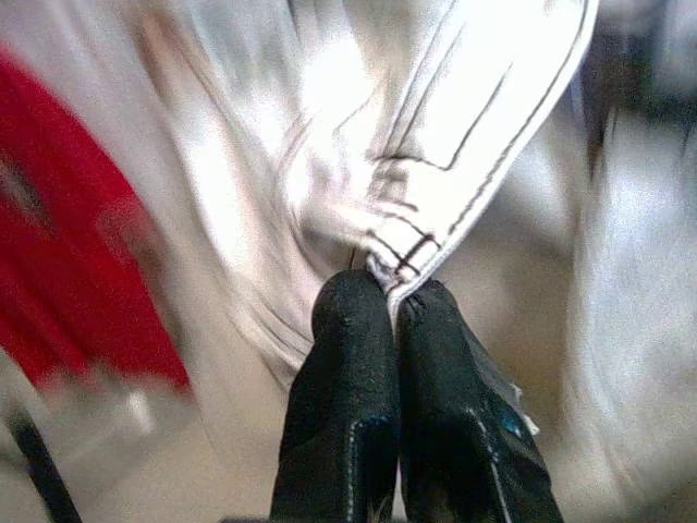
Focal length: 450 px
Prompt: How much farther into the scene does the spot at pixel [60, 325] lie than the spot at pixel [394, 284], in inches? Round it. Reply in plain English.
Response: by 26 inches

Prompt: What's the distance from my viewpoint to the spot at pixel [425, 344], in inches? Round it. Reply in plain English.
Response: Estimated at 3 inches.

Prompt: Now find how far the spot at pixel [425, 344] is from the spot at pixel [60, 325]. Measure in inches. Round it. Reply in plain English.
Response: 34 inches or so.

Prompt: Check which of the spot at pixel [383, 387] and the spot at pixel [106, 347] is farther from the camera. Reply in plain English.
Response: The spot at pixel [106, 347] is further away.

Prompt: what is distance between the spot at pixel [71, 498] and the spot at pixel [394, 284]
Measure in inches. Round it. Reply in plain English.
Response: About 41 inches.

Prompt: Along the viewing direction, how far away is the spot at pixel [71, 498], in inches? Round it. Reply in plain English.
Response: The depth is 34 inches.

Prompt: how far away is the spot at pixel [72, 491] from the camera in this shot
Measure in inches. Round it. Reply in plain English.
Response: I'd estimate 34 inches.

